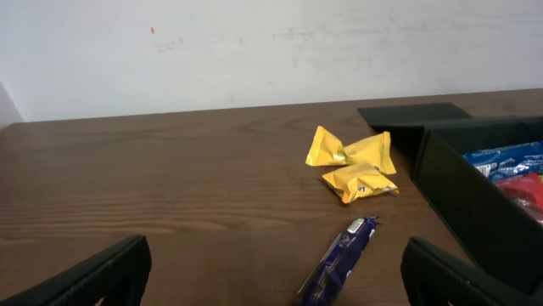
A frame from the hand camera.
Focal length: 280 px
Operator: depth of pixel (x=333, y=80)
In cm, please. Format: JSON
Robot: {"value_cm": 60.3}
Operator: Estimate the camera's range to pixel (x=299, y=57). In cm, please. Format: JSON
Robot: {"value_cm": 57.6}
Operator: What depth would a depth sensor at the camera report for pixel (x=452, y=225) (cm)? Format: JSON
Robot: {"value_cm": 29.4}
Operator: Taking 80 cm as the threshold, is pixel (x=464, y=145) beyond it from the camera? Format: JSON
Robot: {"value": false}
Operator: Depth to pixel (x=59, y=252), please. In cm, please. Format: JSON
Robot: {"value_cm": 30.1}
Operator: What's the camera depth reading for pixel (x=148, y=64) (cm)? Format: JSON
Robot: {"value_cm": 57.5}
